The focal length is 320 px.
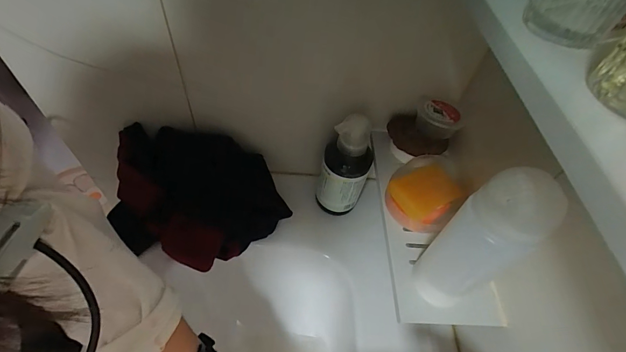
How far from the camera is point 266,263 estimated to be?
1.683 feet

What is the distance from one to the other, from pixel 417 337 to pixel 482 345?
98 mm

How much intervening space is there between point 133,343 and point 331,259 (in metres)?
0.29

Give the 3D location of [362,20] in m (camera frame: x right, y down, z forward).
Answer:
(0.066, -0.206, 0.431)

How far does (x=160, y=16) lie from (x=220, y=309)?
39.9cm

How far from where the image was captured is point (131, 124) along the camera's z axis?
0.49m

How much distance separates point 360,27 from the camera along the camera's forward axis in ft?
1.46

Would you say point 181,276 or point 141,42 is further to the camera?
point 181,276

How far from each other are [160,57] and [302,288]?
39.3 centimetres

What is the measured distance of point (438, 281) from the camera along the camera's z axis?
0.33 m

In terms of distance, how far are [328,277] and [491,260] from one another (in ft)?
0.94

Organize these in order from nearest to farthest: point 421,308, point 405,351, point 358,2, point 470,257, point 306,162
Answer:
point 470,257
point 421,308
point 358,2
point 405,351
point 306,162

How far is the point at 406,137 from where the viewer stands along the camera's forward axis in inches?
17.86

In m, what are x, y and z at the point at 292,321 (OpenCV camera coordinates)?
(-0.035, 0.239, 0.530)

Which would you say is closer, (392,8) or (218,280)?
(392,8)

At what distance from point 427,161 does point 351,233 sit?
173mm

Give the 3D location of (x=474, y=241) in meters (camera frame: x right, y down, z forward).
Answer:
(0.136, 0.055, 0.273)

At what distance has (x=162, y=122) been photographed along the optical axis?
488mm

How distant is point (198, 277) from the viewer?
47.2 cm

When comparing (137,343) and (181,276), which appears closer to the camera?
(137,343)

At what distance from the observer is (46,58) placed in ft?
1.41

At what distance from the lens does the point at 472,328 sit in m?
0.37

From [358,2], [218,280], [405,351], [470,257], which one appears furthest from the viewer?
[218,280]
